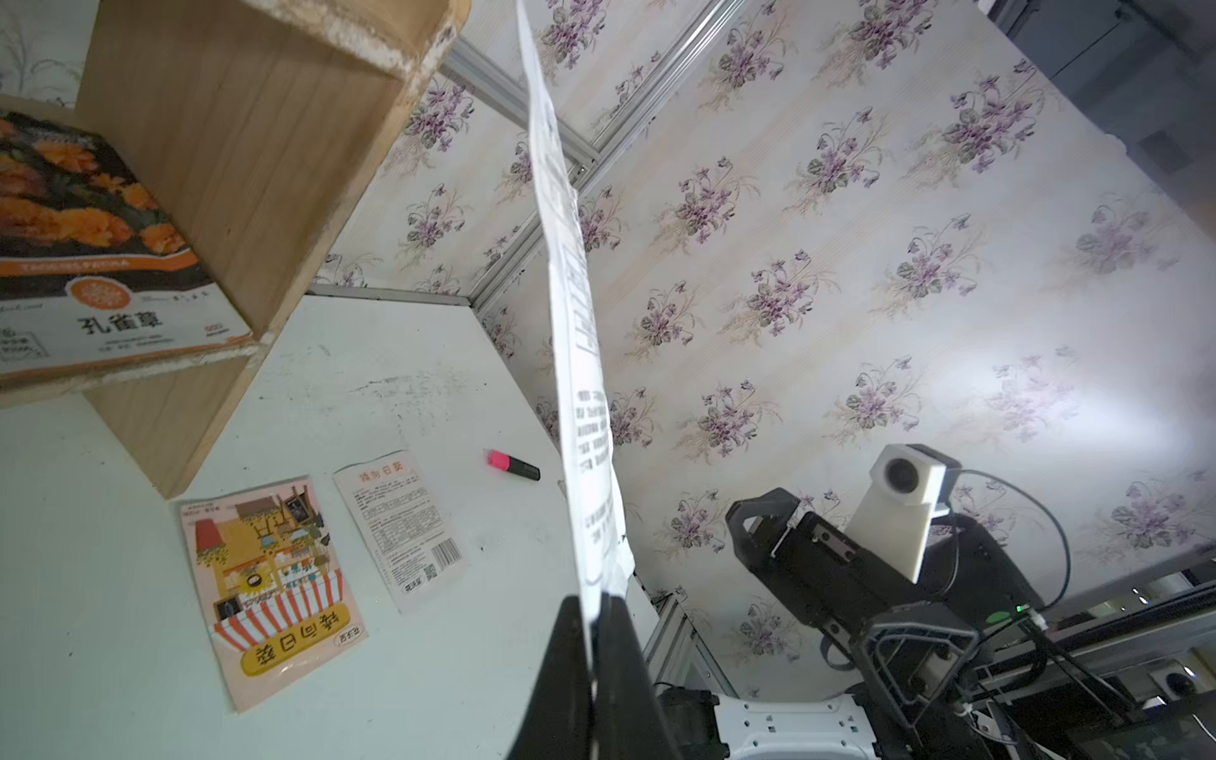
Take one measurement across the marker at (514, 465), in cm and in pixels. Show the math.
Actual size ≈ 9.5 cm
Edges: (489, 457), (539, 474)
Size in pixels = √((539 − 489)² + (474 − 457)²) = 53 px
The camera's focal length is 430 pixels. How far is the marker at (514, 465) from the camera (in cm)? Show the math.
Distance = focal length × actual size ÷ size in pixels = 430 × 9.5 ÷ 53 = 77.1 cm
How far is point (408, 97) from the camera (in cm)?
22.3
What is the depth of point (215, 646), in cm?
34.9
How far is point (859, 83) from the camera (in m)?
0.68
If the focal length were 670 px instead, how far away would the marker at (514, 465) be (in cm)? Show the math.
Distance = focal length × actual size ÷ size in pixels = 670 × 9.5 ÷ 53 = 120.1 cm
